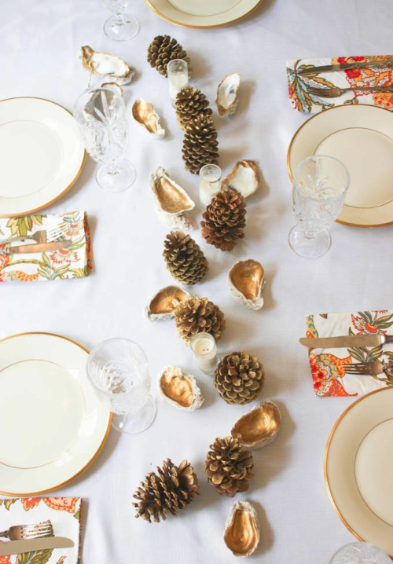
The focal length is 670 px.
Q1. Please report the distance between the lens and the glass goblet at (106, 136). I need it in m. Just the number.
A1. 1.10

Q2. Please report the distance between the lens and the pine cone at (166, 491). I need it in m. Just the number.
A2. 0.90

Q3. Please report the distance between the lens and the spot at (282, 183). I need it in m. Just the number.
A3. 1.14

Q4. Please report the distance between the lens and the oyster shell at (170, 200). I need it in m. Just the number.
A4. 1.13

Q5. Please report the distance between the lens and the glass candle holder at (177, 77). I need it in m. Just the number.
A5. 1.19

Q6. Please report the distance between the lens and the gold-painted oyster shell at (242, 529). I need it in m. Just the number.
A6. 0.91

